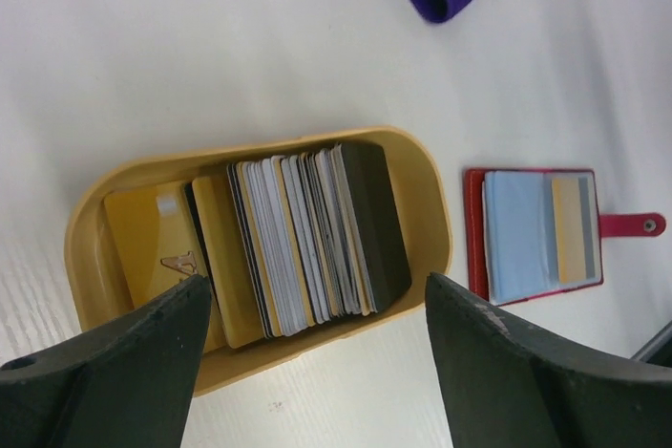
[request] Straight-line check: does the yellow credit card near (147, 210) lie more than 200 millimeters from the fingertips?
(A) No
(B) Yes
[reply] (A) No
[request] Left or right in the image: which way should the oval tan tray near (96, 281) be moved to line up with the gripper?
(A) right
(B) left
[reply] (A) right
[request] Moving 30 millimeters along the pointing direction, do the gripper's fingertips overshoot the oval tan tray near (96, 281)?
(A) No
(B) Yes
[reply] (B) Yes
